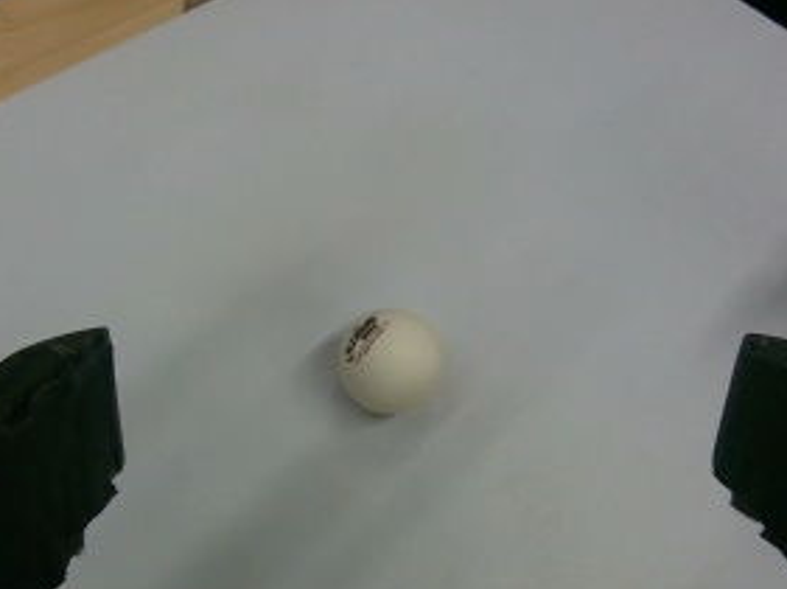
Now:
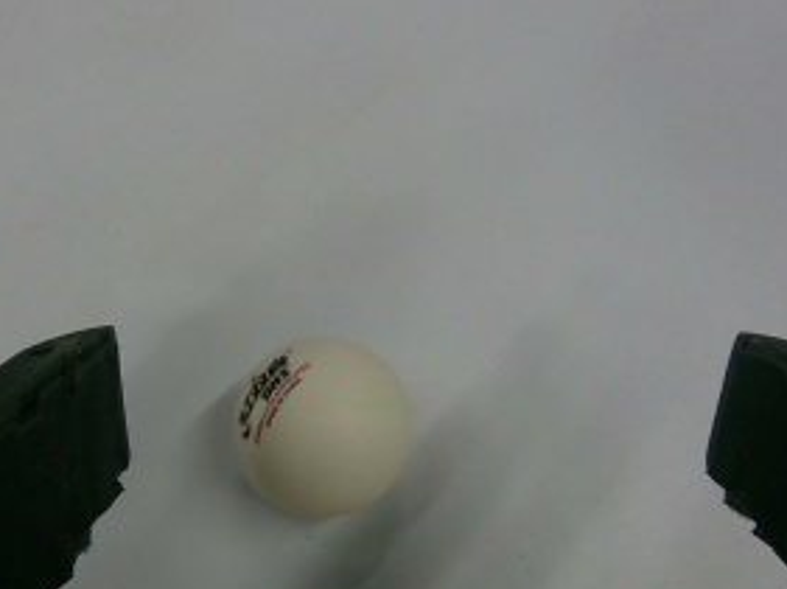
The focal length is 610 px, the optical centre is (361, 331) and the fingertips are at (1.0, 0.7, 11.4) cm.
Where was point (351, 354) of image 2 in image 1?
[411, 318]
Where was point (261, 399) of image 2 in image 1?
[361, 339]
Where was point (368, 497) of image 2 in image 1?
[415, 408]
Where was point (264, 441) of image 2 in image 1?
[361, 364]
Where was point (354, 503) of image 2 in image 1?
[408, 405]
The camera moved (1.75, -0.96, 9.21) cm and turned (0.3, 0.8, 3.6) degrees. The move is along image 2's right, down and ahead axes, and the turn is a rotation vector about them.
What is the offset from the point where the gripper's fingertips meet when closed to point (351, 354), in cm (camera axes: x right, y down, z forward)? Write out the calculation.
In image 1: (411, 318)
Lens distortion: small
Without the rotation = (411, 318) rotated by (-0.3, -0.8, -3.6) degrees = (402, 318)
Disparity in x = 402 - 351 = 51 px
Pixels from centre = 402 - 361 = 41 px
Depth = (focal length · move right - pixels from centre · move ahead) / disparity = (610 · 1.75 - 41 · 9.21) / 51 = (1067.5 - 377.61) / 51 = 689.89 / 51 = 13.5 cm
Right of the camera = (x - centre x) · depth / focal length = (351 - 361) · 13.5 / 610 = -0.2 cm
Down from the camera = (y - centre y) · depth / focal length = (354 - 331) · 13.5 / 610 = 0.5 cm
From the fingertips = (right, down, depth) - fingertips = (-0.2, 0.5, 13.5) - (1.0, 0.7, 11.4) = (-1.2, -0.2, 2.1) cm
If I closed now, would that point be between the fingertips? no
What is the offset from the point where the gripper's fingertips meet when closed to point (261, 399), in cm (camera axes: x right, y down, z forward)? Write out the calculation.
In image 1: (361, 339)
Lens distortion: small
Without the rotation = (361, 339) rotated by (-0.3, -0.8, -3.6) degrees = (353, 342)
Disparity in x = 353 - 261 = 92 px
Pixels from centre = 353 - 361 = -8 px
Depth = (focal length · move right - pixels from centre · move ahead) / disparity = (610 · 1.75 - (-8) · 9.21) / 92 = (1067.5 - (-73.68)) / 92 = 1141.18 / 92 = 12.4 cm
Right of the camera = (x - centre x) · depth / focal length = (261 - 361) · 12.4 / 610 = -2.0 cm
Down from the camera = (y - centre y) · depth / focal length = (399 - 331) · 12.4 / 610 = 1.4 cm
From the fingertips = (right, down, depth) - fingertips = (-2.0, 1.4, 12.4) - (1.0, 0.7, 11.4) = (-3.0, 0.7, 1.0) cm
If I closed now, would that point be between the fingertips? maybe
